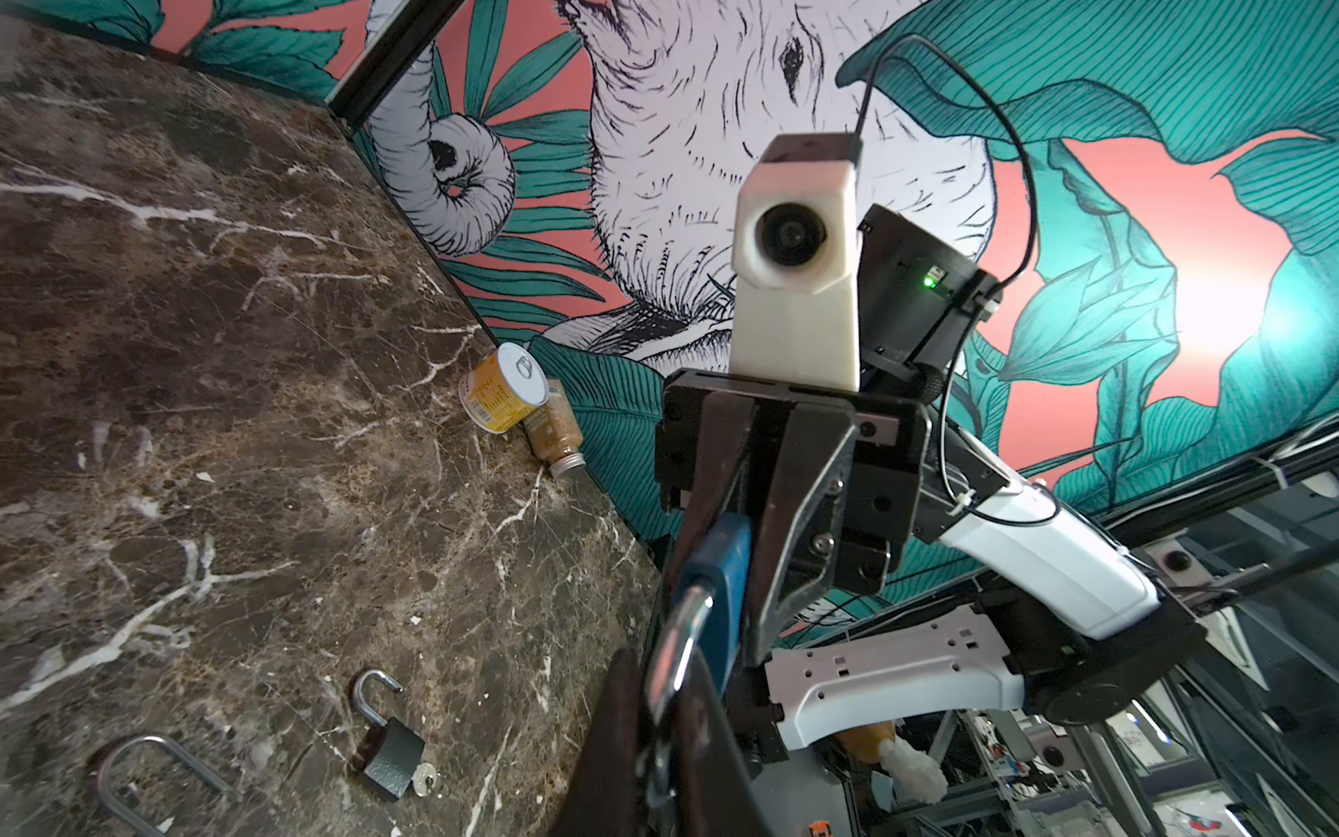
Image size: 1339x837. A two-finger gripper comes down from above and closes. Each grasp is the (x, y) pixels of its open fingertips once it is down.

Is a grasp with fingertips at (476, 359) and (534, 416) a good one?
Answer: Yes

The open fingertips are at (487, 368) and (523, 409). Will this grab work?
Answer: No

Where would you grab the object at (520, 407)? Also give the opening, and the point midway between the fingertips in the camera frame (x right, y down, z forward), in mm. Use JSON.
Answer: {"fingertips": [[479, 354], [531, 422]], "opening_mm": 90, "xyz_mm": [-169, -16, 530]}

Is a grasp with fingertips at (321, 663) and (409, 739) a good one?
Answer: No

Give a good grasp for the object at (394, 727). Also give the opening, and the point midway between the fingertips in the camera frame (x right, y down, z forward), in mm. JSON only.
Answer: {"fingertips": [[342, 808], [411, 708]], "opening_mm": 58, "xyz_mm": [-167, 199, 286]}

